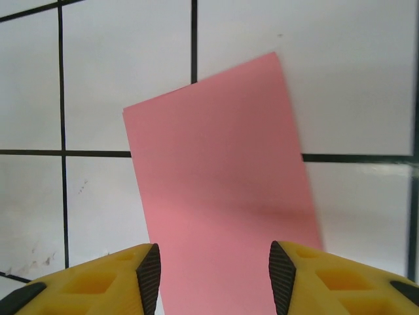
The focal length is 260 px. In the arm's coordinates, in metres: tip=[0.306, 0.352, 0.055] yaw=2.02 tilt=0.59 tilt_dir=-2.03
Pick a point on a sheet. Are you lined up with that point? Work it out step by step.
Sheet: at (216, 165)
Where the gripper would land: (246, 226)
Error right in the picture: about -0.016 m
Error up in the picture: about 0.032 m
Picture right, in the arm's axes = (cos(yaw), sin(yaw)) = (cos(2.02), sin(2.02)) = (-0.434, 0.901)
Picture up, in the arm's axes = (-sin(yaw), cos(yaw)) = (-0.901, -0.434)
Move = error right * picture right + error up * picture up = -0.016 * (-0.434, 0.901) + 0.032 * (-0.901, -0.434) = (-0.022, -0.028) m
Goal = tip + move = (0.306, 0.352) + (-0.022, -0.028) = (0.284, 0.324) m
Length of the move = sqrt((-0.022)^2 + (-0.028)^2) = 0.036 m
Lined up (within 0.02 m)? 0.036 >= 0.02, so no
